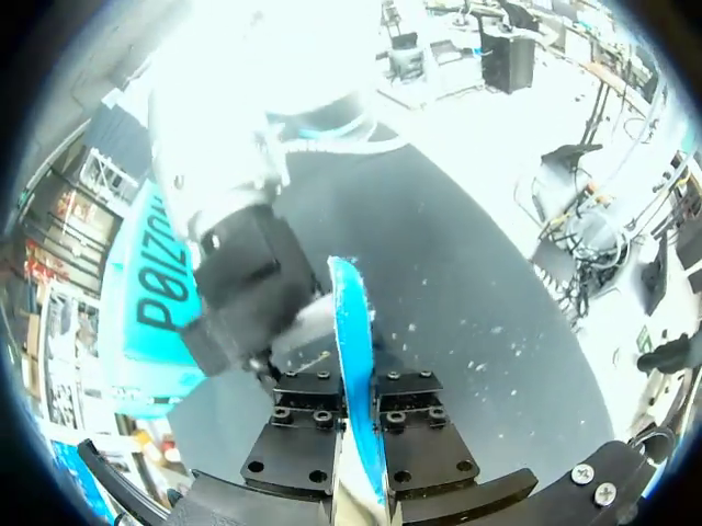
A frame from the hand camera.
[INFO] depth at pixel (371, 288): 23.7 centimetres.
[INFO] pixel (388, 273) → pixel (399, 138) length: 21.0 centimetres.
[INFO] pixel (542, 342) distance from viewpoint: 15.9 centimetres.
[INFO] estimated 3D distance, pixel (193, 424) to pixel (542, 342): 51.4 centimetres.
